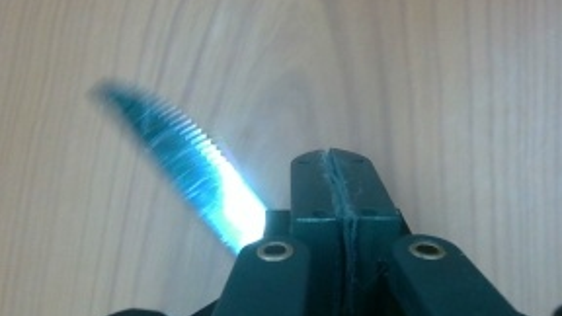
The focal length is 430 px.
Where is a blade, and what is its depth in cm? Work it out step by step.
Pixel: (201, 174)
Edges: (166, 173), (208, 138)
Size in the image = √((208 − 166)² + (173 − 138)²) = 55 px
Real size ≈ 1.6 cm
Depth = focal length × real size ÷ size in the image = 430 × 1.6 ÷ 55 = 12.5 cm
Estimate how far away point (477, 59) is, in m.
0.11
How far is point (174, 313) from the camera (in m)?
0.11
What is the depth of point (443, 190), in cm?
10.6
